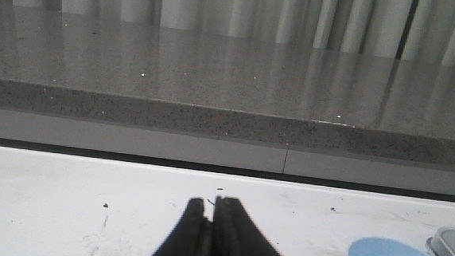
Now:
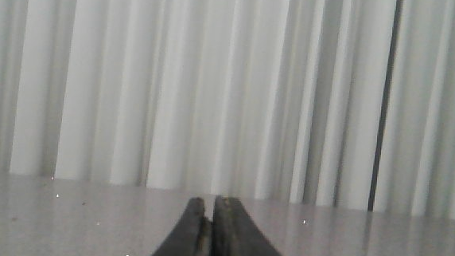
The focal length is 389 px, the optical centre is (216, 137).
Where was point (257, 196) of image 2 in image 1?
[278, 41]
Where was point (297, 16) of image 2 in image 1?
out of view
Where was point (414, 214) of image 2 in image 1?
[443, 65]
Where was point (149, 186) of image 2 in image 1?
[162, 25]
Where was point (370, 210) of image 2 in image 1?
[398, 59]
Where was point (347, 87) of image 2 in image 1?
out of view
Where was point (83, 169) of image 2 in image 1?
[91, 3]
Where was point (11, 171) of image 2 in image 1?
[14, 3]
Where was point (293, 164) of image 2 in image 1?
[321, 5]
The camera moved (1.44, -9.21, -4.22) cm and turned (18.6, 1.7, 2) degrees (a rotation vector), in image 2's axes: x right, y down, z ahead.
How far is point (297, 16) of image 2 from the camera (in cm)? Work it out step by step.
In image 1: out of view, so can't triangulate
Estimated depth ≈ 117.4 cm
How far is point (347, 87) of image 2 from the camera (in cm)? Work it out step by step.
In image 1: out of view, so can't triangulate
Estimated depth ≈ 119.6 cm
